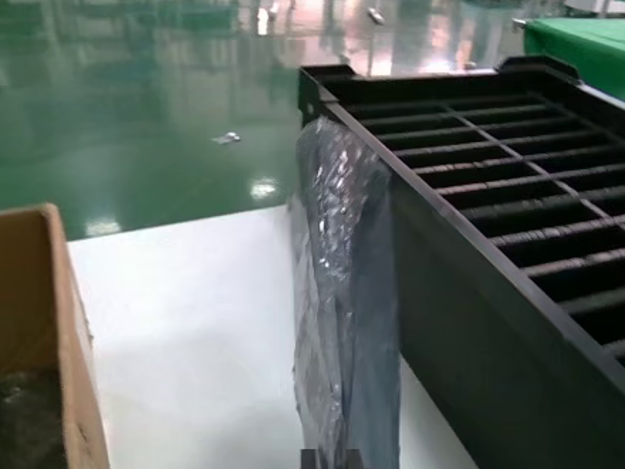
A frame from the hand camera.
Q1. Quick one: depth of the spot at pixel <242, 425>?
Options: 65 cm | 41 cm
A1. 41 cm

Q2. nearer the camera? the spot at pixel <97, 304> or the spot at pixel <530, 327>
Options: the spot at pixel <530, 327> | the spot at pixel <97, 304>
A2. the spot at pixel <530, 327>

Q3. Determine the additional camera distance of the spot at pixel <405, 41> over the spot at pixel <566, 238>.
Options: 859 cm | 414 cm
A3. 414 cm

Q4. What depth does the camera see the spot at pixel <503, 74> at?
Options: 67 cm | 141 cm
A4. 67 cm

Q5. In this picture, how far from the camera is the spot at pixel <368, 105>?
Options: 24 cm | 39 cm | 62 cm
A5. 62 cm

